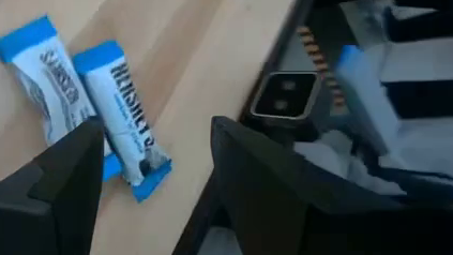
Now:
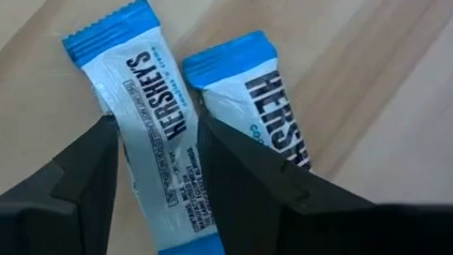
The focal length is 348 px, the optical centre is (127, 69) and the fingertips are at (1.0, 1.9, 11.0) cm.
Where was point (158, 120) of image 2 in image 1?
[64, 93]
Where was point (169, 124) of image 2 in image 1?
[70, 95]
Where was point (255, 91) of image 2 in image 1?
[115, 75]
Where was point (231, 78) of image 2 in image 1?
[101, 67]
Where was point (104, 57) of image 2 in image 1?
[25, 53]
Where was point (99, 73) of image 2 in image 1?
[23, 63]
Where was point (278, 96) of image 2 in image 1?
[127, 78]
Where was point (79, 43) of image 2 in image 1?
[7, 44]
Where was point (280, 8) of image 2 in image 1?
[123, 25]
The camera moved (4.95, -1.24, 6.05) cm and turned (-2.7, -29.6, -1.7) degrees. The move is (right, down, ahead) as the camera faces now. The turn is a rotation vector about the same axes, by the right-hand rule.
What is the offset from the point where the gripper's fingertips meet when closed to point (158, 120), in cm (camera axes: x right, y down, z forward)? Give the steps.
Match in image 1: (64, 93)
Lens distortion: small
Without the rotation = (64, 93) rotated by (2.7, 29.6, 1.7) degrees = (249, 78)
Shift in x = 249 - 158 = 91 px
Pixels from centre = 249 - 127 = 122 px
Depth = (focal length · move right - pixels from centre · move ahead) / shift = (348 · 4.95 - 122 · 6.05) / 91 = (1722.6 - 738.1) / 91 = 984.5 / 91 = 10.8 cm
Right of the camera = (x - centre x) · depth / focal length = (158 - 127) · 10.8 / 348 = 1.0 cm
Down from the camera = (y - centre y) · depth / focal length = (120 - 69) · 10.8 / 348 = 1.6 cm
Offset = (right, down, depth) - fingertips = (1.0, 1.6, 10.8) - (1.0, 1.9, 11.0) = (0.0, -0.3, -0.2) cm
Would the fingertips close on that exact spot? yes
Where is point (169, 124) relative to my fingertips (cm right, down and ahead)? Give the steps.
Match in image 1: (70, 95)
Lens distortion: small
Without the rotation = (70, 95) rotated by (2.7, 29.6, 1.7) degrees = (255, 80)
Shift in x = 255 - 169 = 86 px
Pixels from centre = 255 - 127 = 128 px
Depth = (focal length · move right - pixels from centre · move ahead) / shift = (348 · 4.95 - 128 · 6.05) / 86 = (1722.6 - 774.4) / 86 = 948.2 / 86 = 11.0 cm
Right of the camera = (x - centre x) · depth / focal length = (169 - 127) · 11.0 / 348 = 1.3 cm
Down from the camera = (y - centre y) · depth / focal length = (124 - 69) · 11.0 / 348 = 1.7 cm
Offset = (right, down, depth) - fingertips = (1.3, 1.7, 11.0) - (1.0, 1.9, 11.0) = (0.3, -0.2, 0.0) cm
Would the fingertips close on that exact spot? yes
